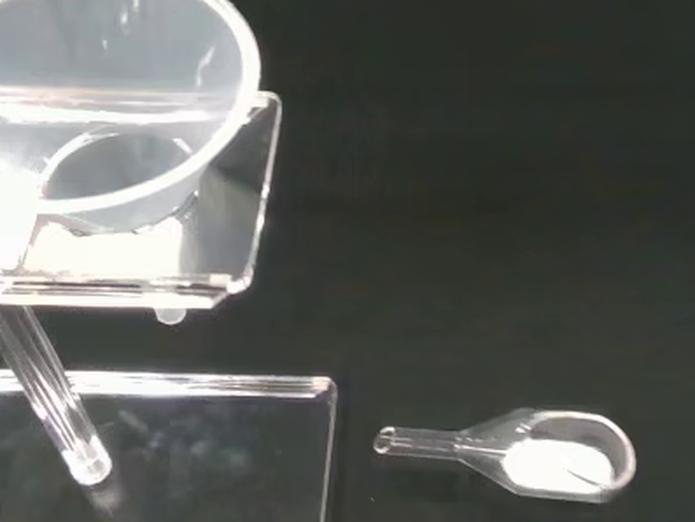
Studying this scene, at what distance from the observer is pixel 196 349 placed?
0.49m

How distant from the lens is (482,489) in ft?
1.44

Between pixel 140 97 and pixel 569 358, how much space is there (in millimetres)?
245

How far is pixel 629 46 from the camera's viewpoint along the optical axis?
604mm

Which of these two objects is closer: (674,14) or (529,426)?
(529,426)

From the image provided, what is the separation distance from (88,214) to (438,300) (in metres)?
0.26

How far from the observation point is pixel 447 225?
0.53 meters

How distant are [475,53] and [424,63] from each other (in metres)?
0.03

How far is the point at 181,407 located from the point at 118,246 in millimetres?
190

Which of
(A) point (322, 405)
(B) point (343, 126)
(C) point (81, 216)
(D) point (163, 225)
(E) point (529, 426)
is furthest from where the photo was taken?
(B) point (343, 126)

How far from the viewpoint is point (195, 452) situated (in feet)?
1.51

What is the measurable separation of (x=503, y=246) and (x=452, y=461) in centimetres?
12.1

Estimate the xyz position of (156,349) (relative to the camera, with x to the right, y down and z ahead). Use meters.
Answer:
(-0.087, 0.041, 0.497)

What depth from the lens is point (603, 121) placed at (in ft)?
1.86

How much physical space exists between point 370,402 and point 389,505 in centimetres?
5.0

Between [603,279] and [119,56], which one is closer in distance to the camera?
[119,56]

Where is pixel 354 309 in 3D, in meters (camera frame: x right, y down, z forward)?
(0.003, 0.023, 0.503)

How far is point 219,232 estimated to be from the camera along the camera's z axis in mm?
297

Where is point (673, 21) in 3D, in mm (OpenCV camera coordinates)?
(189, -139, 616)

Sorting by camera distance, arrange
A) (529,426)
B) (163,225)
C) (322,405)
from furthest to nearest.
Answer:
(322,405), (529,426), (163,225)

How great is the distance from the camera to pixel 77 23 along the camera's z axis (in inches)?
12.10

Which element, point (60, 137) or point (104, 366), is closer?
point (60, 137)

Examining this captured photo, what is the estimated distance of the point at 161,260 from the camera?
0.962 feet
